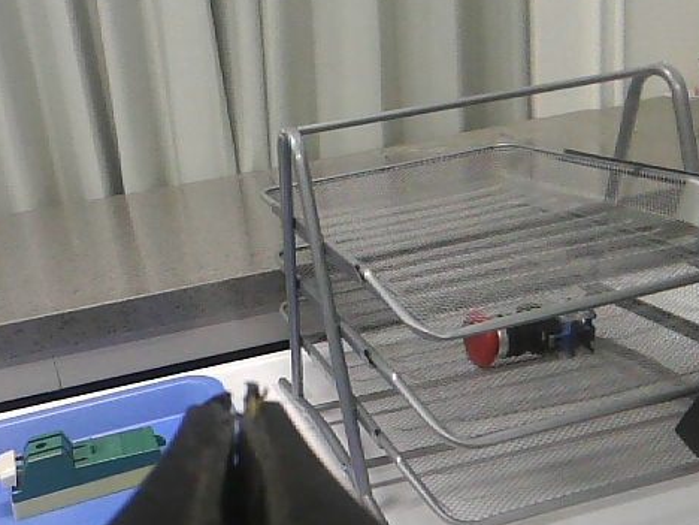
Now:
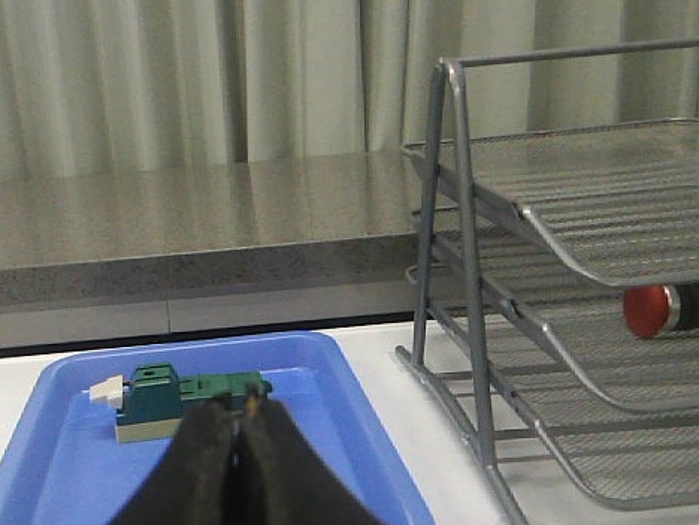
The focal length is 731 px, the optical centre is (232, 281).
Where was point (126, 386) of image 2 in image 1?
[19, 461]
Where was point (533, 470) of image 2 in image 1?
[403, 491]
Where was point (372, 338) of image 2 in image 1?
[257, 371]
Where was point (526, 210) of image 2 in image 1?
[367, 272]
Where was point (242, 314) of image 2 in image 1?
[131, 362]
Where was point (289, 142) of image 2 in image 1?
[163, 171]
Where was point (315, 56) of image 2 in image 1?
[179, 86]
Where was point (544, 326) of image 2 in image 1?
[393, 377]
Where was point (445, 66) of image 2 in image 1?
[288, 136]
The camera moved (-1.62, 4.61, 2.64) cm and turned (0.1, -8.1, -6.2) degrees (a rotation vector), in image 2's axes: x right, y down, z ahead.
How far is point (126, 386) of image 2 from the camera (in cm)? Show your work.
In image 1: (19, 461)
Lens distortion: small
Without the rotation = (19, 461) rotated by (-0.1, 8.1, 6.2) degrees = (110, 439)
Shift in y = 439 - 386 = 53 px
Pixels from centre = 439 - 281 = 158 px
Depth = (focal length · move down - pixels from centre · move ahead) / shift = (731 · 4.61 - 158 · 2.64) / 53 = (3369.91 - 417.12) / 53 = 2952.79 / 53 = 55.7 cm
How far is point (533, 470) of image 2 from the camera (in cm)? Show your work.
In image 1: (403, 491)
Lens distortion: small
Without the rotation = (403, 491) rotated by (-0.1, 8.1, 6.2) degrees = (491, 525)
Shift in y = 525 - 470 = 55 px
Pixels from centre = 525 - 281 = 244 px
Depth = (focal length · move down - pixels from centre · move ahead) / shift = (731 · 4.61 - 244 · 2.64) / 55 = (3369.91 - 644.16) / 55 = 2725.75 / 55 = 49.6 cm
